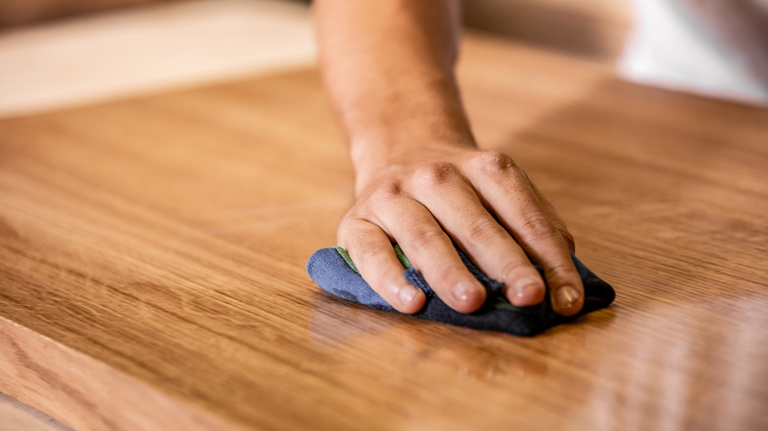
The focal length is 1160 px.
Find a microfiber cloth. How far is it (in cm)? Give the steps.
Pixel: (436, 310)
Endpoints: (309, 275), (608, 304)
Size in the image = √((608 - 309)² + (304 - 275)²) = 300 px
Actual size ≈ 15.5 cm
Distance = focal length · actual size / size in the image = 1160 · 15.5 / 300 = 59.9 cm
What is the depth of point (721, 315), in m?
0.610
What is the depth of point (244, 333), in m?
0.602
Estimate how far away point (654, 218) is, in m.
0.739
